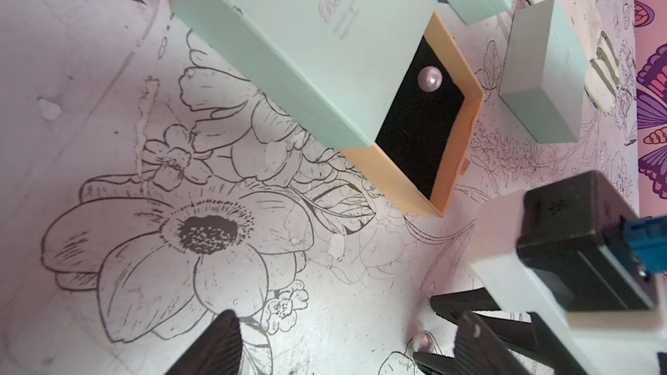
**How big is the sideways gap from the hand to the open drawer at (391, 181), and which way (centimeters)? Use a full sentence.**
The lateral offset of the open drawer at (391, 181) from the gripper fingertips is 2 centimeters to the right.

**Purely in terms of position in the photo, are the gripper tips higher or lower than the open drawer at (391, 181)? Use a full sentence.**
The gripper tips are lower in the photo.

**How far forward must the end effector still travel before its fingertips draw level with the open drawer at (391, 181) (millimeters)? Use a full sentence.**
Ignoring sideways offset, the open drawer at (391, 181) is ahead of the fingertips along the gripper's pointing direction by 81 millimeters.

